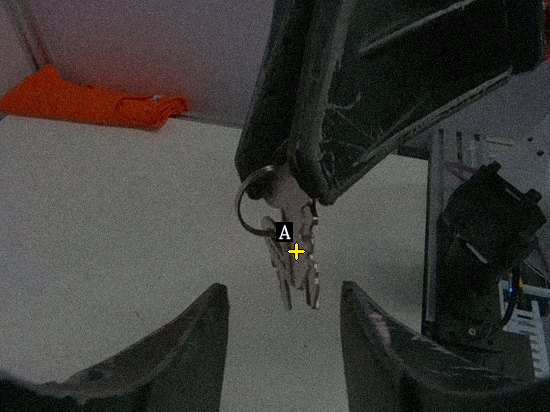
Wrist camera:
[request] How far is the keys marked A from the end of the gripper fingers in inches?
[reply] 1.8
